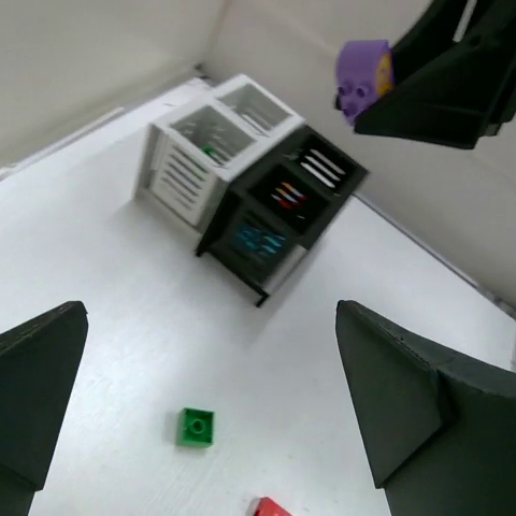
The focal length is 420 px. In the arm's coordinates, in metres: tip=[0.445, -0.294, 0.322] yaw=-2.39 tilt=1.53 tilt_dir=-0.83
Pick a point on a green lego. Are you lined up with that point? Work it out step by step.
Green lego: at (196, 424)
Spot straight below the gripper: (114, 469)
Error right in the picture: about 0.071 m
Error up in the picture: about 0.043 m
Picture right, in the arm's axes = (cos(yaw), sin(yaw)) = (cos(-2.39), sin(-2.39)) = (-0.731, -0.683)
Picture up, in the arm's axes = (-sin(yaw), cos(yaw)) = (0.683, -0.731)
Move = error right * picture right + error up * picture up = 0.071 * (-0.731, -0.683) + 0.043 * (0.683, -0.731) = (-0.023, -0.080) m
New position = tip + move = (0.445, -0.294) + (-0.023, -0.080) = (0.422, -0.374) m
Length of the move = sqrt((-0.023)^2 + (-0.080)^2) = 0.083 m
Lined up (within 0.02 m)? 0.083 >= 0.02, so no
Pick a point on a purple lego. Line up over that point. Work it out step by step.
Purple lego: at (363, 63)
Spot straight below the gripper: (114, 469)
Error right in the picture: about 0.093 m
Error up in the picture: about 0.184 m
Picture right, in the arm's axes = (cos(yaw), sin(yaw)) = (cos(-2.39), sin(-2.39)) = (-0.731, -0.683)
Picture up, in the arm's axes = (-sin(yaw), cos(yaw)) = (0.683, -0.731)
Move = error right * picture right + error up * picture up = 0.093 * (-0.731, -0.683) + 0.184 * (0.683, -0.731) = (0.058, -0.198) m
New position = tip + move = (0.445, -0.294) + (0.058, -0.198) = (0.503, -0.492) m
Length of the move = sqrt(0.058^2 + (-0.198)^2) = 0.206 m
Lined up before moving (within 0.02 m)? 0.206 >= 0.02, so no
